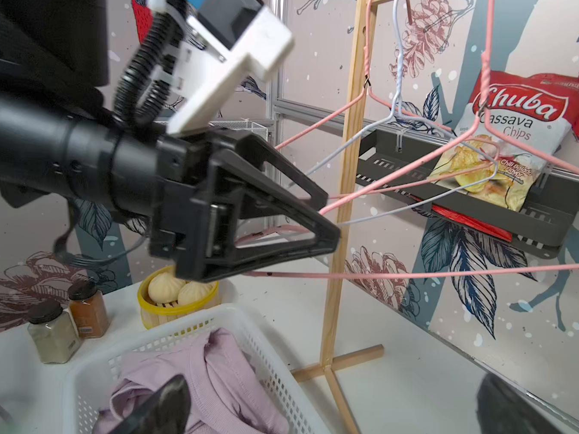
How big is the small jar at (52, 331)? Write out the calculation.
Actual size ≈ 11.3 cm
Edge pixels: (40, 302), (65, 362)
Apparent size = √((65 − 40)² + (362 − 302)²) = 65 px
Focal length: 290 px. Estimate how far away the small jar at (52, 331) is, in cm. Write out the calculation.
Distance from the camera = focal length × actual size ÷ apparent size = 290 × 11.3 ÷ 65 = 50.4 cm
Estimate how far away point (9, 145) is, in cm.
15.5
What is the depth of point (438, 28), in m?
0.60
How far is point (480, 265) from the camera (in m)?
0.66
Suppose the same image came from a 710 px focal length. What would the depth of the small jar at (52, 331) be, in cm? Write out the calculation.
Distance from the camera = focal length × actual size ÷ apparent size = 710 × 11.3 ÷ 65 = 123.4 cm
